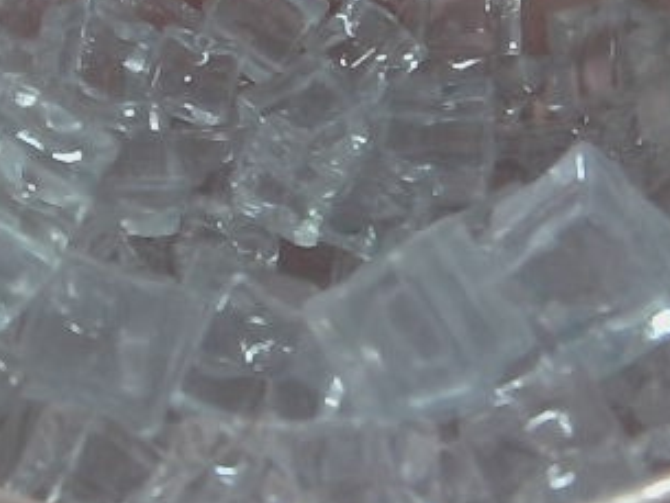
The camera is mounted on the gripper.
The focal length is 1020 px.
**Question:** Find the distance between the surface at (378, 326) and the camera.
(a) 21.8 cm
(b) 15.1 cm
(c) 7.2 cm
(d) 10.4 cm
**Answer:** b

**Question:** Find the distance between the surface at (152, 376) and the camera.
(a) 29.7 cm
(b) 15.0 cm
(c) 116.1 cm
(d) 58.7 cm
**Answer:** b

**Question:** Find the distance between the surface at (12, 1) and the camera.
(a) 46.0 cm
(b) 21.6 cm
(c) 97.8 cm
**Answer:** b

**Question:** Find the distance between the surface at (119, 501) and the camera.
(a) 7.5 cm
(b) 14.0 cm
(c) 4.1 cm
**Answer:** b

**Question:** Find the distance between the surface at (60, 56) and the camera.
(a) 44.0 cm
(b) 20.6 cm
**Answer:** b

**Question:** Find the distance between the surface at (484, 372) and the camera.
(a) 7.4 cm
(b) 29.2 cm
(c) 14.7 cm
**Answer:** c

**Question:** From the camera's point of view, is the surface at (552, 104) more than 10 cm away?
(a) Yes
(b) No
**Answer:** a

